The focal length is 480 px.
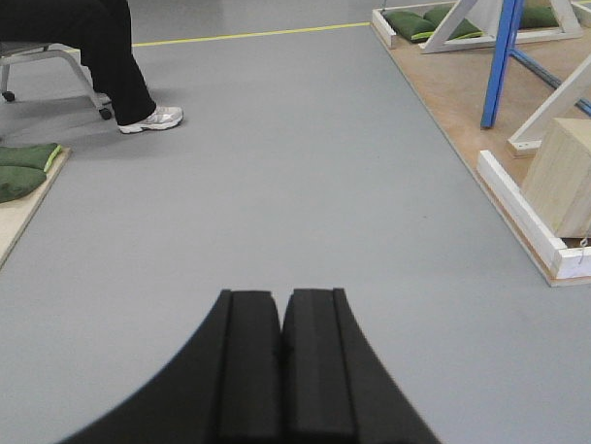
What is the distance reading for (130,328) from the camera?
1254 mm

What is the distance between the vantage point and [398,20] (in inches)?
111.96

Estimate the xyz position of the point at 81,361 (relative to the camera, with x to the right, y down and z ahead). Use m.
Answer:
(-0.522, 0.340, 1.186)

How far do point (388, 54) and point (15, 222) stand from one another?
201.5 centimetres

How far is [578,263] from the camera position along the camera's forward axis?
48.58 inches

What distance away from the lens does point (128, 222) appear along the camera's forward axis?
161.4 cm

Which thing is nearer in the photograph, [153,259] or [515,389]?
[515,389]

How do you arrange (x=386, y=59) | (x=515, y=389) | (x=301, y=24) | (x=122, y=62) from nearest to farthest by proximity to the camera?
(x=515, y=389)
(x=122, y=62)
(x=386, y=59)
(x=301, y=24)

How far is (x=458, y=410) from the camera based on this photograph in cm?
103.2

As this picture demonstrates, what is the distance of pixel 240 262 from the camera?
142.1 centimetres

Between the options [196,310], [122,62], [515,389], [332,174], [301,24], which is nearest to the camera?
[515,389]

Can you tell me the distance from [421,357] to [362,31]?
239.8 centimetres

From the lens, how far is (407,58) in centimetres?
255.1

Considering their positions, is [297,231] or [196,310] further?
[297,231]

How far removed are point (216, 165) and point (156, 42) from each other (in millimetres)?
1741

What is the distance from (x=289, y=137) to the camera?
2000 millimetres

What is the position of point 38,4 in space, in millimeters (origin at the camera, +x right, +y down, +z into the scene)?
(-999, -845, 1828)

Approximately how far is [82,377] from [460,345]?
88.9cm

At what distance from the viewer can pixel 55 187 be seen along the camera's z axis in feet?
5.978

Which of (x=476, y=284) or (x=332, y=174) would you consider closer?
(x=476, y=284)

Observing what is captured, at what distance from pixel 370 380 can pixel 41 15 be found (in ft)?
7.123

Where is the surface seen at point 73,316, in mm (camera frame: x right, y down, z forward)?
(-597, 252, 1302)

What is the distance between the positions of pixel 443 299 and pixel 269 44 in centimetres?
219.3
